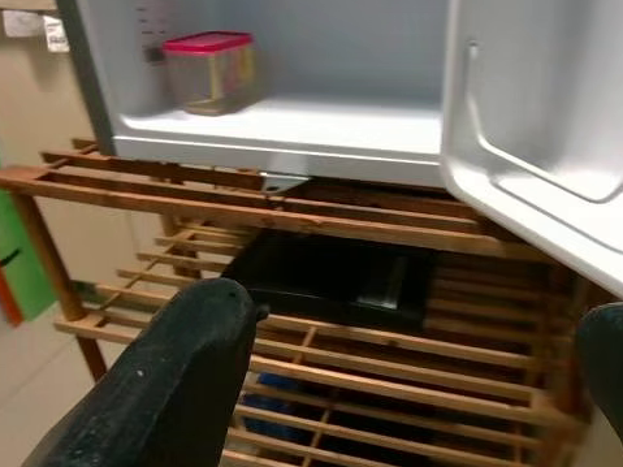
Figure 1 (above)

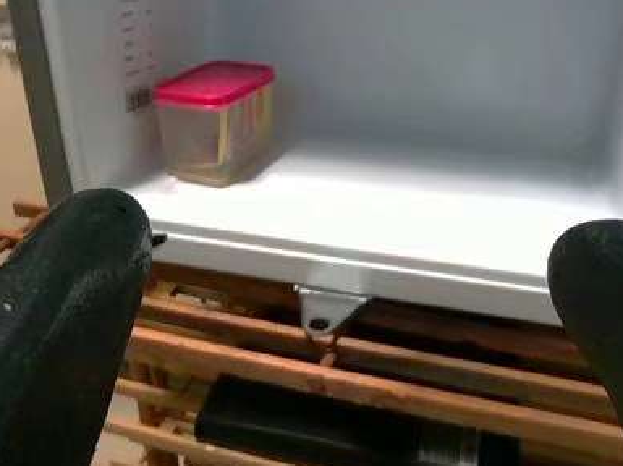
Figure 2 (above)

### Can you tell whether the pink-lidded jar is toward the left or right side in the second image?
left

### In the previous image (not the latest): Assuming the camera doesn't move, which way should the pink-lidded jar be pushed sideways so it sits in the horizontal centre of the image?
right

